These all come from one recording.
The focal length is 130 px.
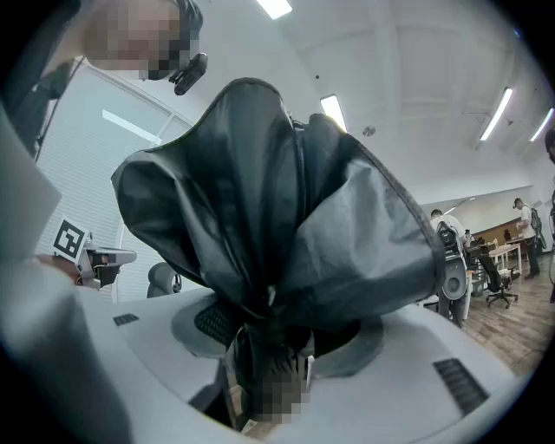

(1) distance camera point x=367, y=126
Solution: Around 1.33 m.
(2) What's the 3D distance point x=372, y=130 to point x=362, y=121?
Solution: Around 0.17 m.
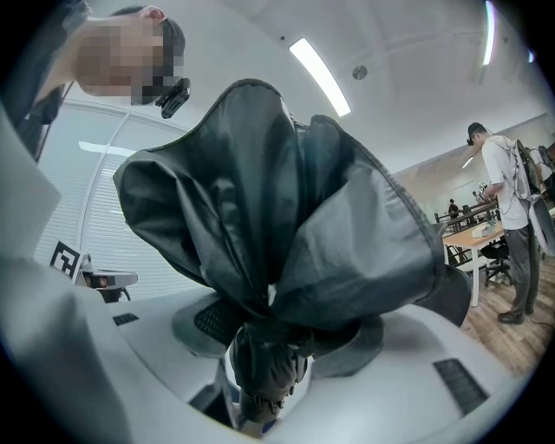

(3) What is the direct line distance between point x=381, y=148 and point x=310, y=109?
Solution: Around 1.48 m.
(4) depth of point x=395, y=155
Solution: Around 1.70 m.
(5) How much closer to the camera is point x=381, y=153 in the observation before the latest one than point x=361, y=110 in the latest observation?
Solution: 0.39 m.
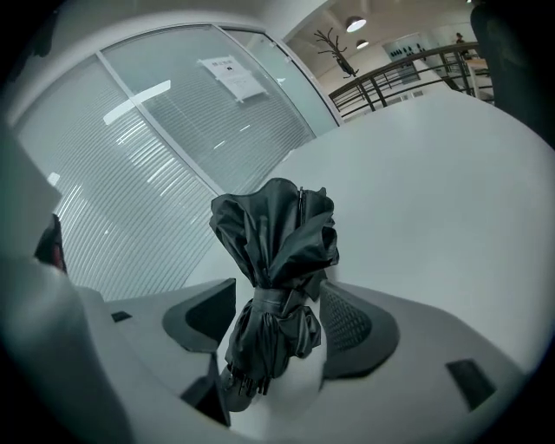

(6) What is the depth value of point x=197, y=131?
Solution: Around 0.51 m.
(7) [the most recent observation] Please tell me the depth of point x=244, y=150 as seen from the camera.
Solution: Around 0.68 m.
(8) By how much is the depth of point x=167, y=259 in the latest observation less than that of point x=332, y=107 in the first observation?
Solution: 0.71 m.
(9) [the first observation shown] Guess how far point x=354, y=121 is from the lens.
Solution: Around 1.38 m.
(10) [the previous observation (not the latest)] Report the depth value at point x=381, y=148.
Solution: Around 1.87 m.
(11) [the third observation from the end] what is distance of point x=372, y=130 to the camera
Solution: Around 1.32 m.
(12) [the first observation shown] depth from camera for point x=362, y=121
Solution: Around 1.33 m.
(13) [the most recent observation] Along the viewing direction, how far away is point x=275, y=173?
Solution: Around 0.68 m.
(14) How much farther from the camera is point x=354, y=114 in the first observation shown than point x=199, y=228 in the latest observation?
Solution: 0.77 m.
